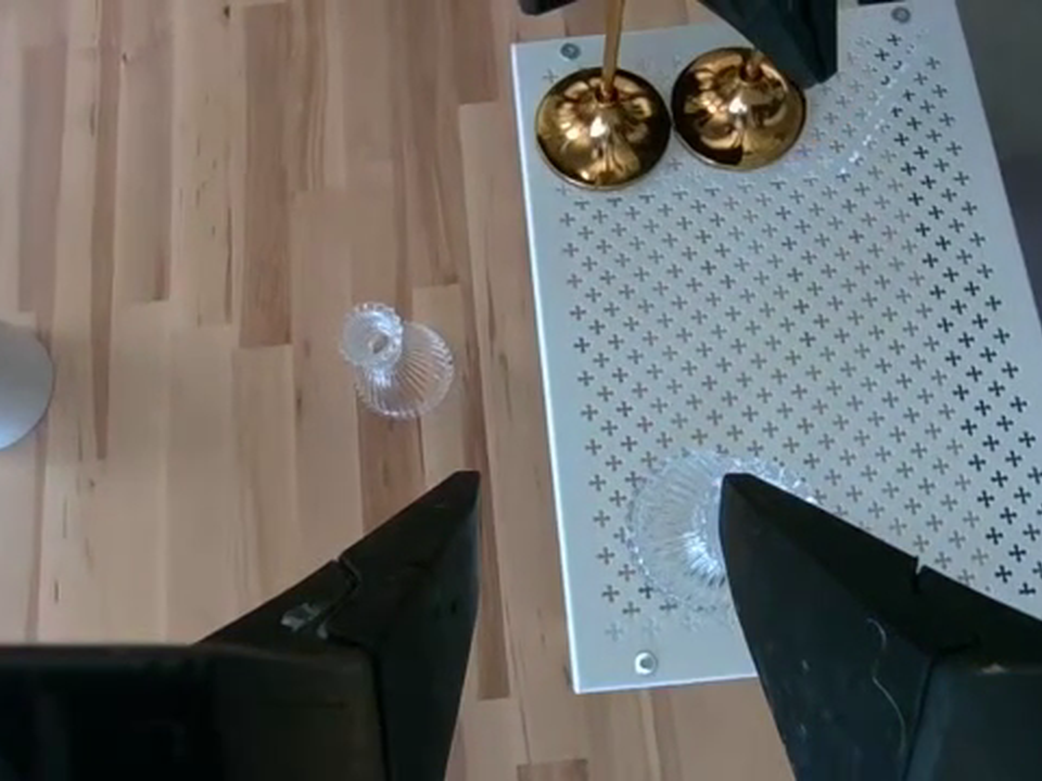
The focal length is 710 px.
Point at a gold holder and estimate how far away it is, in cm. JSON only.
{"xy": [739, 105], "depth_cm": 33.6}
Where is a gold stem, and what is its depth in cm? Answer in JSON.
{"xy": [608, 61], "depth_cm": 31.4}
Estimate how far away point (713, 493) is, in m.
0.313
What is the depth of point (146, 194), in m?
0.531
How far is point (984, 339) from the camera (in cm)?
32.4
